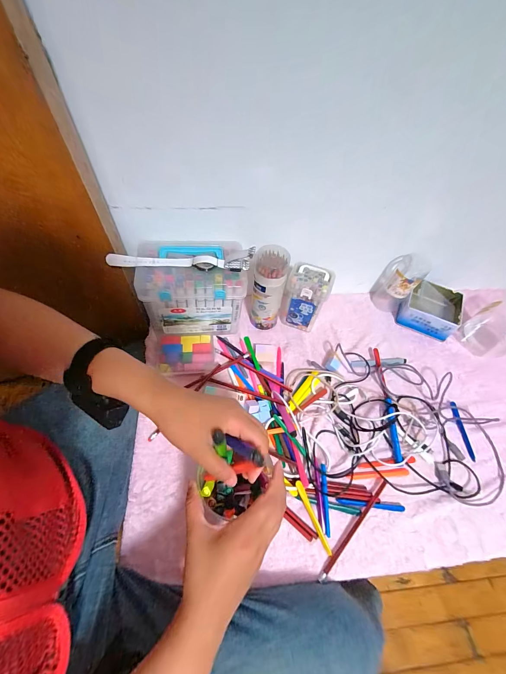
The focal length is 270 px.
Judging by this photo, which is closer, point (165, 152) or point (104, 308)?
point (165, 152)

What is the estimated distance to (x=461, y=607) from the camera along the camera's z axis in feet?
2.476

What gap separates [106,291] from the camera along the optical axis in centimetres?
51.6

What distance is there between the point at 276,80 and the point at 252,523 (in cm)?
41.7

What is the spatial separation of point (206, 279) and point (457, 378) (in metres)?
0.567

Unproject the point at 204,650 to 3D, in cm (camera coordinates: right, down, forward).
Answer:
(-4.3, 27.4, 23.8)

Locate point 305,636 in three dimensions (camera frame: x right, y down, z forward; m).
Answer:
(0.062, 0.353, 0.321)

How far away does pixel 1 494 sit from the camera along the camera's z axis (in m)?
0.254

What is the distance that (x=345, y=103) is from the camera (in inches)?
11.27

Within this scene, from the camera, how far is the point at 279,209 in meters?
0.495

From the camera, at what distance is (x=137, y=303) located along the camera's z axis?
0.542m

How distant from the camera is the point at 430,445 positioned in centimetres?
50.3

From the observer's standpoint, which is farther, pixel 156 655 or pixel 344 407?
pixel 344 407

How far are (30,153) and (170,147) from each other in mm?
176

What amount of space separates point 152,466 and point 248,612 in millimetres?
240

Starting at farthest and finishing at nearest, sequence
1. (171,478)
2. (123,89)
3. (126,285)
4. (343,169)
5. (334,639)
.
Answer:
(126,285)
(171,478)
(343,169)
(334,639)
(123,89)

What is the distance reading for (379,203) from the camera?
498 millimetres

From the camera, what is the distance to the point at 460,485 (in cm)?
47.0

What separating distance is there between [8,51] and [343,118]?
0.346 meters

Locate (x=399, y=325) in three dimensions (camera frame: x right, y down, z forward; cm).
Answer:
(35.8, -2.8, 66.5)

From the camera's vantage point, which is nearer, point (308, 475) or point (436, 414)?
point (308, 475)

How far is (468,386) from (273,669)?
0.583 meters

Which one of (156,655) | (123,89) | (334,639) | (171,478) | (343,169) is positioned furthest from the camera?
(171,478)
